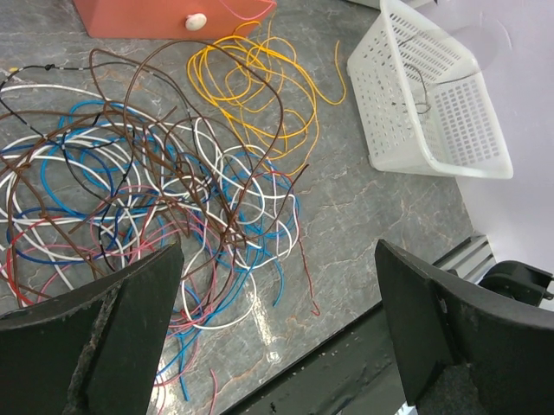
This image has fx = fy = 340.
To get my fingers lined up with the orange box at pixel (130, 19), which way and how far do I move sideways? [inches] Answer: 5.1 in left to line up with the orange box at pixel (130, 19).
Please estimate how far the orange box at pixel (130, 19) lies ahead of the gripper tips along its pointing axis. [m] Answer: The orange box at pixel (130, 19) is 0.231 m ahead.
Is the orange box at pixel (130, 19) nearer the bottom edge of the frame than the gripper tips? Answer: No.
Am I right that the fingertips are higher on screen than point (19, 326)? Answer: Yes.
